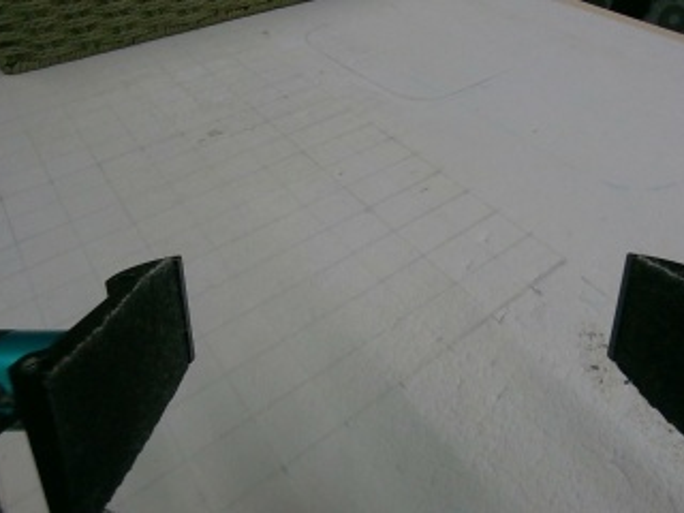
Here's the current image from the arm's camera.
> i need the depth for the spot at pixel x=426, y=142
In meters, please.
0.262 m.
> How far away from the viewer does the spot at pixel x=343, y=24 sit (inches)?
14.9 in.
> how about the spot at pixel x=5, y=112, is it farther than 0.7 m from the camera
No.
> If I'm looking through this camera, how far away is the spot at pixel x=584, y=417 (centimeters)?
15.2 cm.
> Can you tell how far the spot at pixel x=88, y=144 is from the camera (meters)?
0.268 m.
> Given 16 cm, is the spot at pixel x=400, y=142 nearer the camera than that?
No.
